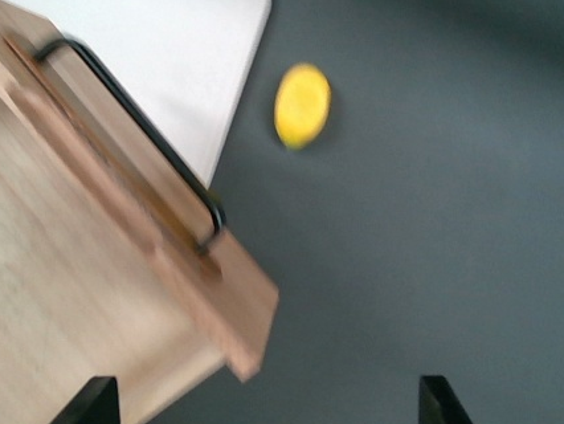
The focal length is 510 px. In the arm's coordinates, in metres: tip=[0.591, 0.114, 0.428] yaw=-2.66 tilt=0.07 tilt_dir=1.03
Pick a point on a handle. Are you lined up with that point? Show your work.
Handle: pixel (217, 215)
Going straight down, the gripper lands at: (313, 191)
Error right in the picture ≈ -0.051 m
Error up in the picture ≈ 0.022 m, ignoring height (the point only appears below the landing spot because of the viewpoint)
Picture right, in the arm's axes = (cos(yaw), sin(yaw)) = (cos(-2.66), sin(-2.66)) = (-0.886, -0.463)
Picture up, in the arm's axes = (-sin(yaw), cos(yaw)) = (0.463, -0.886)
Move = error right × picture right + error up × picture up = -0.051 × (-0.886, -0.463) + 0.022 × (0.463, -0.886) = (0.055, 0.004) m
Goal = tip + move = (0.591, 0.114) + (0.055, 0.004) = (0.646, 0.118) m
Distance to move = √(0.055² + 0.004²) = 0.055 m
Lined up (within 0.02 m)? 0.055 ≥ 0.02, so no
